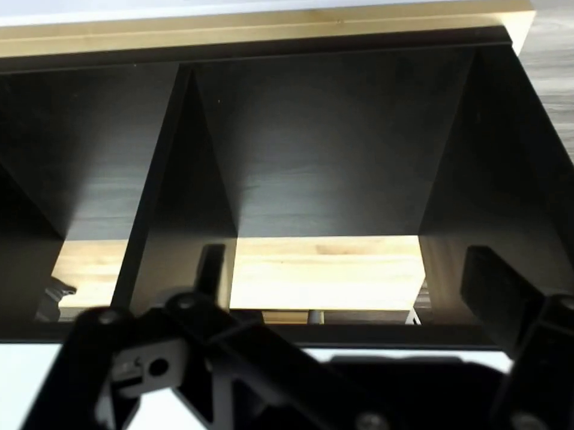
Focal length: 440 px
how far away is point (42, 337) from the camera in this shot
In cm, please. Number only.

32.8

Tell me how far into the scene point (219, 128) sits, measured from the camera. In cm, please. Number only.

62.7

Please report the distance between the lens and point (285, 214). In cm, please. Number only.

78.3

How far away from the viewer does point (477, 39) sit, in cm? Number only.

52.9

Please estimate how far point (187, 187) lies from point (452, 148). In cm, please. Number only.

36.5

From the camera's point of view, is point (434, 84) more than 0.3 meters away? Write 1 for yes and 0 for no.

1

